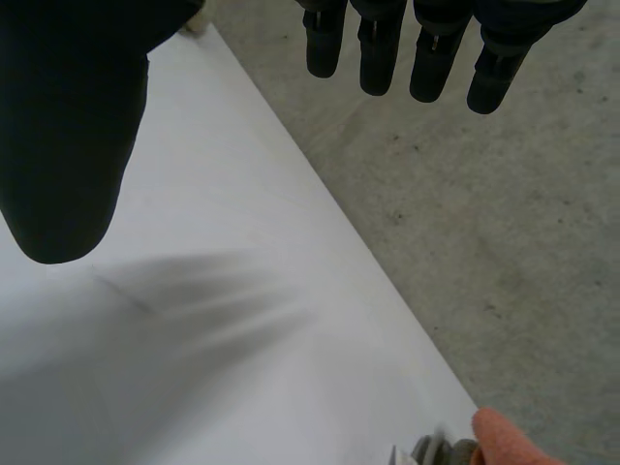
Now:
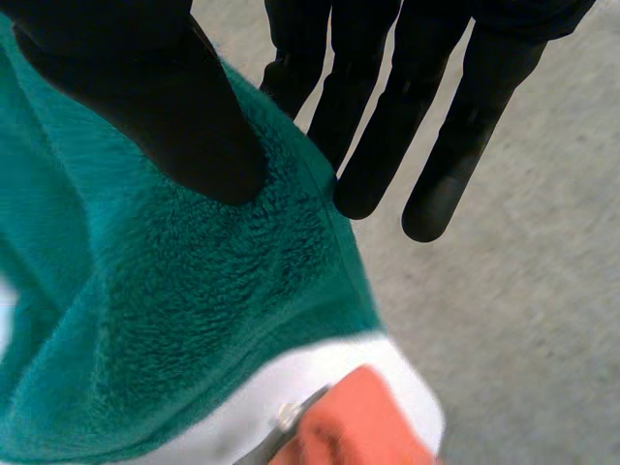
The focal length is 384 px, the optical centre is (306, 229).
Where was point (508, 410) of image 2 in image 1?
out of view
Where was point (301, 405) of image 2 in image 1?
[412, 457]
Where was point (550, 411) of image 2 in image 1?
out of view
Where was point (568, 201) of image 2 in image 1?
out of view
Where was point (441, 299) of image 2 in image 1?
[529, 338]
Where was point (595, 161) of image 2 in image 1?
out of view
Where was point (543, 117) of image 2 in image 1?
out of view
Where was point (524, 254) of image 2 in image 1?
out of view
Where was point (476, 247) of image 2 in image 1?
[578, 279]
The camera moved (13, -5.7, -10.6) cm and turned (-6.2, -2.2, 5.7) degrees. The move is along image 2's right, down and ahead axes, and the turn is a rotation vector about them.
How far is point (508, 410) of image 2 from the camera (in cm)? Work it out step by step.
In image 1: out of view, so can't triangulate
Depth by eye ≈ 64.9 cm
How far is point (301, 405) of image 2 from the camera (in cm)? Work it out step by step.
In image 1: (412, 457)
Lens distortion: small
Corrected for the turn = (412, 457) rotated by (6.2, 2.2, -5.7) degrees = (441, 395)
Disparity in x = 441 - 301 = 140 px
Pixels from centre = 441 - 306 = 135 px
Depth = (focal length · move right - pixels from centre · move ahead) / disparity = (384 · 13 - 135 · (-10.6)) / 140 = (4992 - (-1431)) / 140 = 6423 / 140 = 45.9 cm
